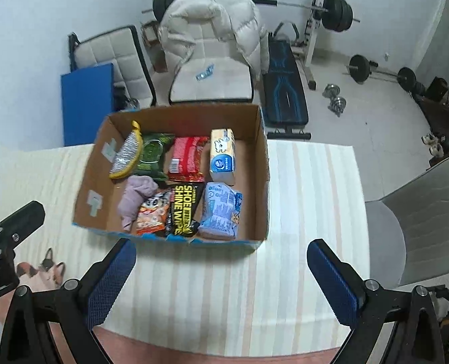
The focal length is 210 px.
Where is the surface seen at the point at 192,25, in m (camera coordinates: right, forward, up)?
(-0.172, 0.891, 0.865)

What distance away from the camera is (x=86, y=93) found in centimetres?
75.7

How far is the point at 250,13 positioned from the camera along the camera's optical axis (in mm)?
813

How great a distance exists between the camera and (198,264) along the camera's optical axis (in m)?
0.366

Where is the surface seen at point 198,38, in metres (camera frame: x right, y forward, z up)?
(-0.148, 0.971, 0.823)

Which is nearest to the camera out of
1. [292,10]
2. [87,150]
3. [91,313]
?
[91,313]

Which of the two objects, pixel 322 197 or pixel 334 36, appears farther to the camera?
pixel 334 36

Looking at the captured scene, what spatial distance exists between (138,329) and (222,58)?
1280 mm

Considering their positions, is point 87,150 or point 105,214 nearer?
point 105,214

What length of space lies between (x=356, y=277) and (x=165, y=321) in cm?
37.7

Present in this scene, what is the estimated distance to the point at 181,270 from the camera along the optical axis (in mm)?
363

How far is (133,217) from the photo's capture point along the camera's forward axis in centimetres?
37.5

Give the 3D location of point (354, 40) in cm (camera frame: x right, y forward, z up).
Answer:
(133.4, 141.9, 143.8)

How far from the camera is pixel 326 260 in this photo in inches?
3.40

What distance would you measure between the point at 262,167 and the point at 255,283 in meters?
0.212

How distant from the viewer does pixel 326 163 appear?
436mm

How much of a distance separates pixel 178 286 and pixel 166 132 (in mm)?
326

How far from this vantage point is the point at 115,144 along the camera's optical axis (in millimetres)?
431

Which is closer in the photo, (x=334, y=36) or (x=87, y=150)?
(x=87, y=150)

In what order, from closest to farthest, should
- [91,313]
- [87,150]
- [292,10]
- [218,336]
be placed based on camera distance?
[91,313], [218,336], [87,150], [292,10]

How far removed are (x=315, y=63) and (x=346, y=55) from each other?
44.9 centimetres

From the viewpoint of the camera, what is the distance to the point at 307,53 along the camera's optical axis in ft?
4.878

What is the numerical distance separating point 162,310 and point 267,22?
207.4 cm
